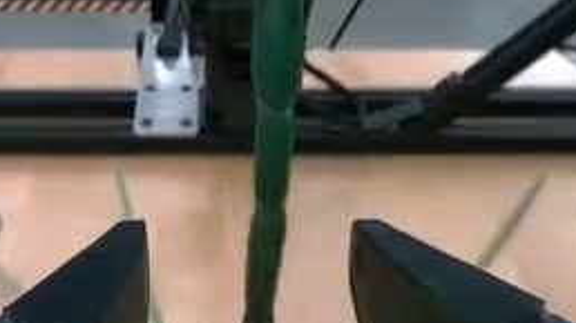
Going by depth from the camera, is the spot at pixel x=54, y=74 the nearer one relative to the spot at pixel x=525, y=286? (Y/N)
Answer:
N
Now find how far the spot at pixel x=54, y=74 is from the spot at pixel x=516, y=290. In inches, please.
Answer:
25.5
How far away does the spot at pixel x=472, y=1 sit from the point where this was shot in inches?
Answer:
128.1
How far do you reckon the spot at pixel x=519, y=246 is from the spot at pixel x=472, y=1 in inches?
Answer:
114.1
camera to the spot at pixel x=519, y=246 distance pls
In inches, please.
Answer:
20.7
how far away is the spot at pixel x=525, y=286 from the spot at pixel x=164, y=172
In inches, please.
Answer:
10.5
